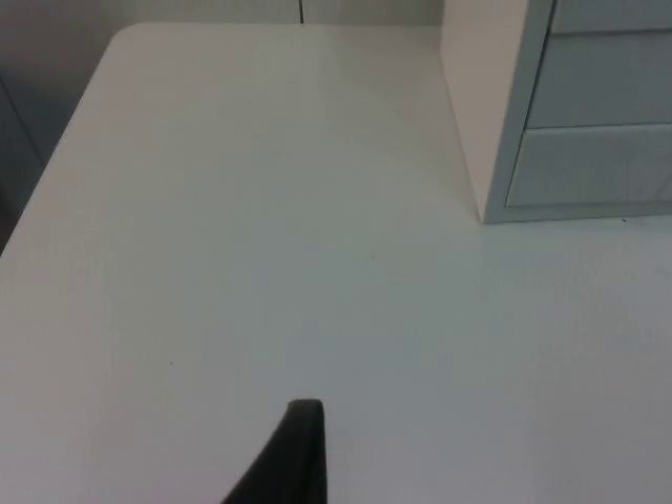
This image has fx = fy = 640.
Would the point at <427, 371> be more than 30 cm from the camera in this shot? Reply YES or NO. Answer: YES.
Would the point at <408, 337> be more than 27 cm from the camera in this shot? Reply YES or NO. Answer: YES.
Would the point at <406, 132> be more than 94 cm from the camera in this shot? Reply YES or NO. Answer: NO.
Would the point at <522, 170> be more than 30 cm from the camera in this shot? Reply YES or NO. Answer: YES.
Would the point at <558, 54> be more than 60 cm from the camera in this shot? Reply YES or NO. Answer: NO.
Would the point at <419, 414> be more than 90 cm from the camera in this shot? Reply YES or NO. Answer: NO.
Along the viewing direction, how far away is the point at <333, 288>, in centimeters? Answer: 49.5
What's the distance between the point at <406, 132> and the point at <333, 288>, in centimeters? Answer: 19.9
